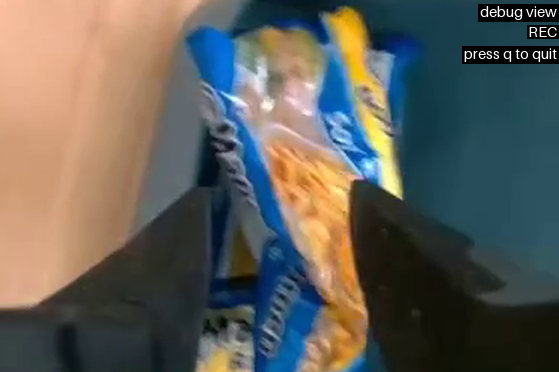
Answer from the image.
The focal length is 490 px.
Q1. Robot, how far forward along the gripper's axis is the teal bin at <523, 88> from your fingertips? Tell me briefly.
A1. That'd be 128 millimetres.

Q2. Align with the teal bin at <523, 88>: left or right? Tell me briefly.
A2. Right, judging by the image.

